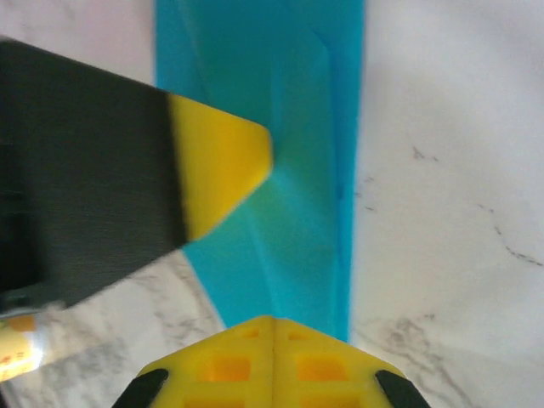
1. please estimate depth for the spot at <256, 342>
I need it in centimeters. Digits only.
7.5
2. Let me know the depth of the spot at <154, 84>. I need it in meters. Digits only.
0.147
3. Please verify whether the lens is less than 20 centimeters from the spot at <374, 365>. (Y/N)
Y.
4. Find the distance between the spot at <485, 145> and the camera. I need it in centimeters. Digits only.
7.6
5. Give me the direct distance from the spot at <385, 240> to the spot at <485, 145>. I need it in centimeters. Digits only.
3.3
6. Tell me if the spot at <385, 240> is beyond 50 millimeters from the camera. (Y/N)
Y.
